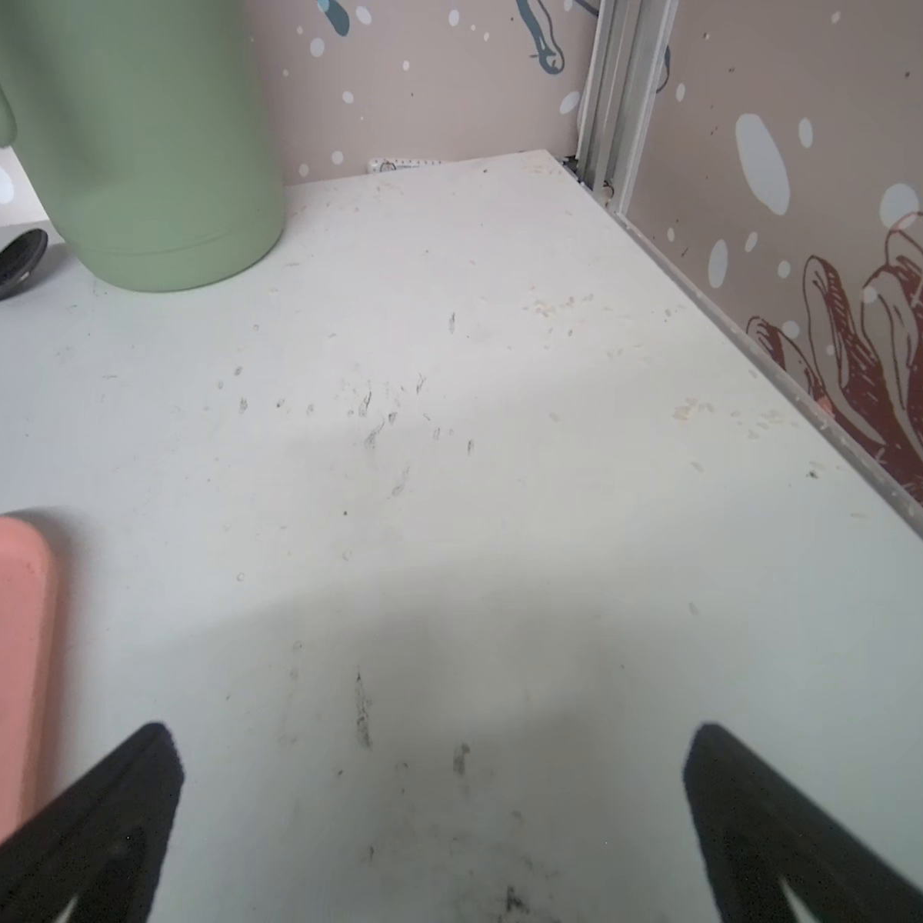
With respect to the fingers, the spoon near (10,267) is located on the left.
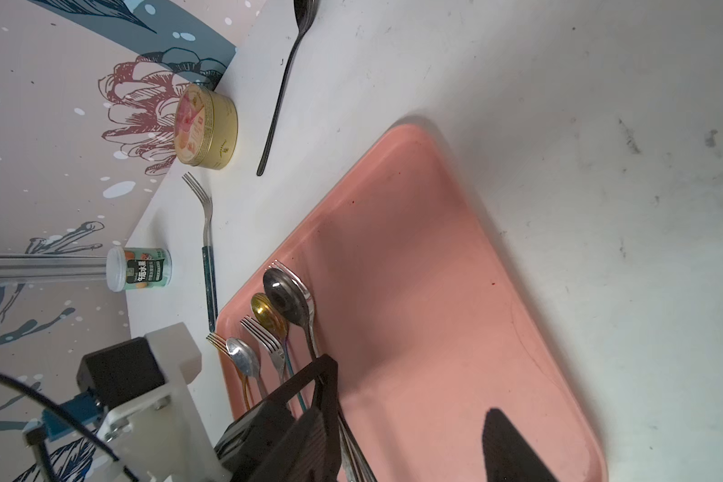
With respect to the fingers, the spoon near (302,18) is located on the left.
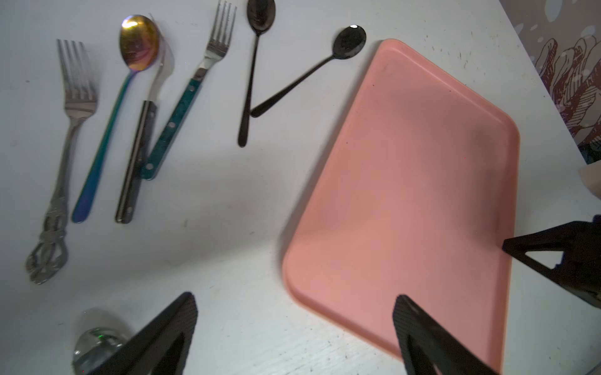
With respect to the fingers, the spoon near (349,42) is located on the right.
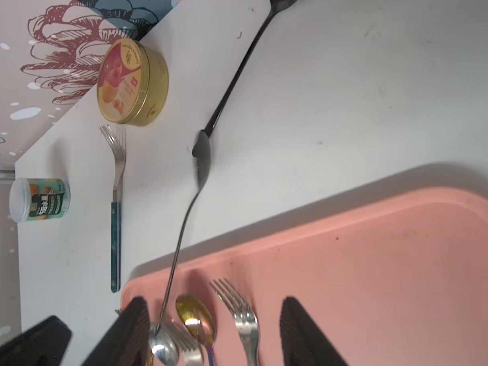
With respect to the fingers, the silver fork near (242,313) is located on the right.
